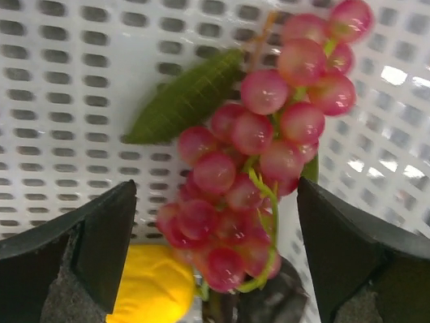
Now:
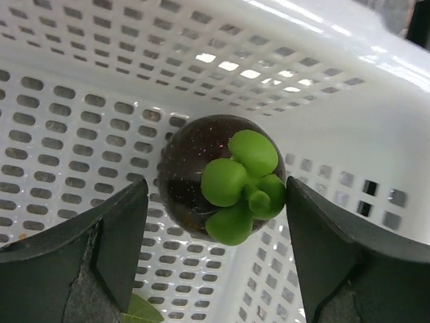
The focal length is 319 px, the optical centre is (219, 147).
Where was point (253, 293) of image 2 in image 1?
[379, 54]
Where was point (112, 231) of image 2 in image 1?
on the gripper
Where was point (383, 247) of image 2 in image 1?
on the gripper
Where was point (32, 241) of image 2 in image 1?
on the gripper
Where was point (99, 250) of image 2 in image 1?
on the gripper
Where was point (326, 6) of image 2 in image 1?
out of view
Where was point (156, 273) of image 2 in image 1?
[237, 33]
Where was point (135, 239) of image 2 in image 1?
on the gripper
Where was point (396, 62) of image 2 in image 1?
out of view
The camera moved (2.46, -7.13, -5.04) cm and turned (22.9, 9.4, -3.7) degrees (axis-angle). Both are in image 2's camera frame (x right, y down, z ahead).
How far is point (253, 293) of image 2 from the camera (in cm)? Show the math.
Match in image 1: (379, 54)
Lens distortion: small
Corrected for the turn = (379, 54) rotated by (-22.9, -9.4, 3.7) degrees = (315, 194)
Parallax in y = 194 - 293 = -99 px
Pixels from centre = 194 - 147 = 47 px
Depth = (focal length * move down - pixels from centre * move ahead) / parallax = (319 * (-7.13) - 47 * (-5.04)) / (-99) = (-2274.47 - (-236.88)) / (-99) = -2037.59 / (-99) = 20.6 cm
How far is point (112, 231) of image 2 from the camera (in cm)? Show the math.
Match in image 1: it moves with the camera, so can't triangulate
Depth: about 10.0 cm
